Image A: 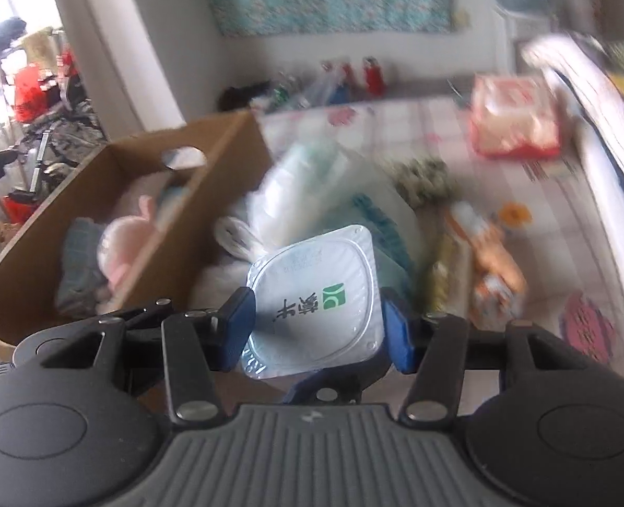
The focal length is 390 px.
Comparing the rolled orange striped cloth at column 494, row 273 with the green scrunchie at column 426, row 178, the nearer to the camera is the rolled orange striped cloth.
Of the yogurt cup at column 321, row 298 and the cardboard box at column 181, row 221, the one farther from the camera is the cardboard box.
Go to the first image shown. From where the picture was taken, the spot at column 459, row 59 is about 1.672 m away.
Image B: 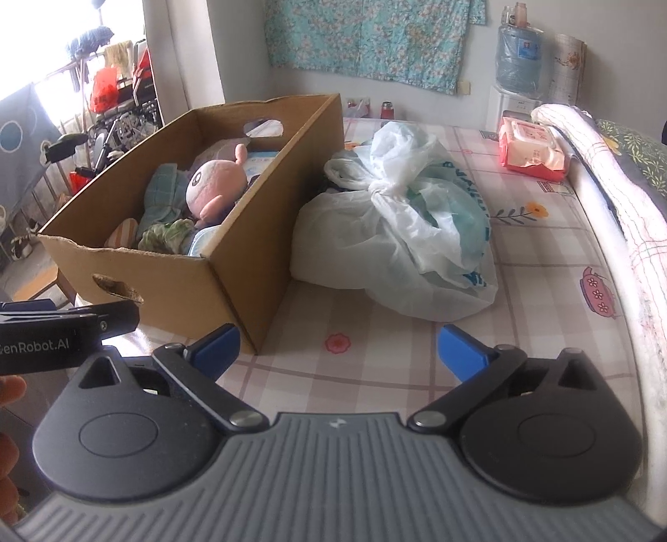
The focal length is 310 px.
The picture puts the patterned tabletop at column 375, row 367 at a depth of 0.231 m.
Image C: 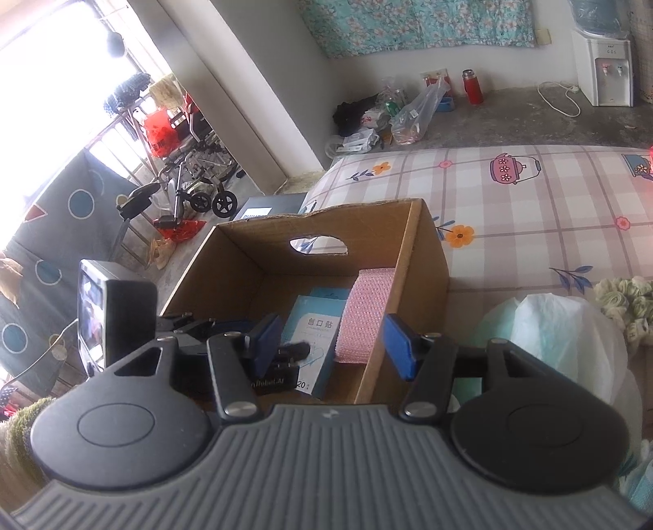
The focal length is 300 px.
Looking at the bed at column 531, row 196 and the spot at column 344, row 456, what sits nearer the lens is the spot at column 344, row 456.
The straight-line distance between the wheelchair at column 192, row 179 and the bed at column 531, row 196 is 1.922 m.
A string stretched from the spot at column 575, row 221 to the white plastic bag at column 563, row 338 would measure 0.227 m.
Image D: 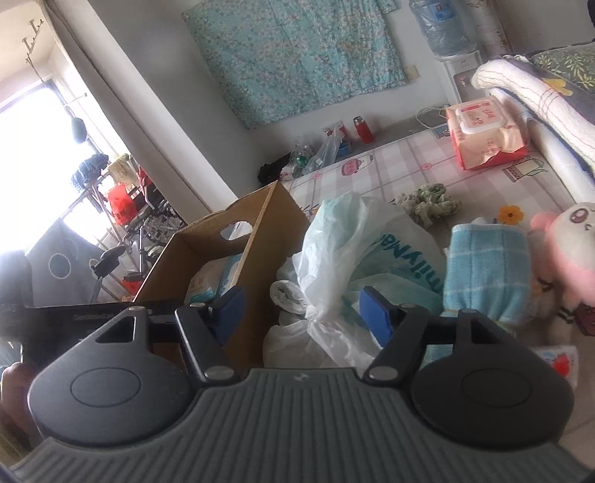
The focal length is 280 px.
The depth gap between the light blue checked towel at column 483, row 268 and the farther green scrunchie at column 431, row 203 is 0.159 m.
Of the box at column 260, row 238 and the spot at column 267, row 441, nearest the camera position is the spot at column 267, row 441.
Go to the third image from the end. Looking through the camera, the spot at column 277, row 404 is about 0.211 m away.
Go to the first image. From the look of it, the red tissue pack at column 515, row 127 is 0.410 m from the camera.
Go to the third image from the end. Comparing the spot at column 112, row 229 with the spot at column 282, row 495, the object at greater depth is the spot at column 112, row 229.
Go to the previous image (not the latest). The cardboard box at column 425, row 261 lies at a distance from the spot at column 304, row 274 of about 0.211 m.
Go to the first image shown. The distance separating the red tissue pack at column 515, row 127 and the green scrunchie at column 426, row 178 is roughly 0.136 m.
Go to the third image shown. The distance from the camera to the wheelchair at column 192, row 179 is 1.807 m.
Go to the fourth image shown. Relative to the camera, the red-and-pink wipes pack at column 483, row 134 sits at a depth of 0.332 m.
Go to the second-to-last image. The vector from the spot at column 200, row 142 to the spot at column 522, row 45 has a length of 1.937 m.
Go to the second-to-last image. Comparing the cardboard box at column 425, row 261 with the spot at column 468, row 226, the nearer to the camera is the cardboard box at column 425, row 261.
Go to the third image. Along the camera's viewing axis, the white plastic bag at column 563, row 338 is 0.137 m out.
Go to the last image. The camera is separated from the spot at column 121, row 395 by 0.042 m.
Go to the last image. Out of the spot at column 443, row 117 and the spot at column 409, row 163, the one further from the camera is the spot at column 443, row 117.
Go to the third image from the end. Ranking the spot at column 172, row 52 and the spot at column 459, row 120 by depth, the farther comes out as the spot at column 459, row 120.
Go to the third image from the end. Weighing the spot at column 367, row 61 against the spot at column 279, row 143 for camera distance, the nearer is the spot at column 279, row 143.
